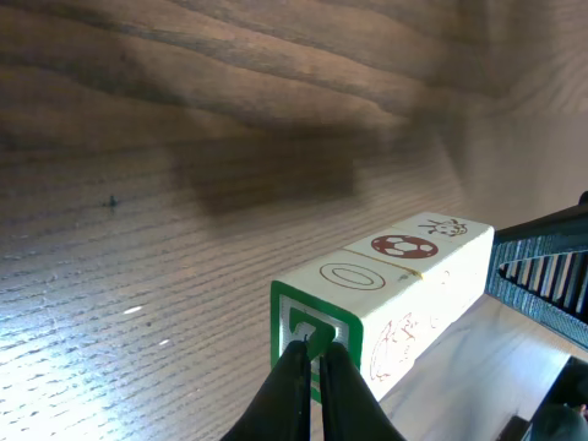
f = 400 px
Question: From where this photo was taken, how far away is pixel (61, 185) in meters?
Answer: Pixel (61, 185) appears at a camera distance of 0.111 meters.

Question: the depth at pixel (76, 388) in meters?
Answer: The camera sees pixel (76, 388) at a depth of 0.123 meters.

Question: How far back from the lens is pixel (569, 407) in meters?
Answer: The distance from the camera to pixel (569, 407) comes out to 1.324 meters.

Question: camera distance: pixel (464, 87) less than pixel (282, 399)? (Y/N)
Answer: N

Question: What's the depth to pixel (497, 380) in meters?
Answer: The camera is separated from pixel (497, 380) by 0.421 meters.

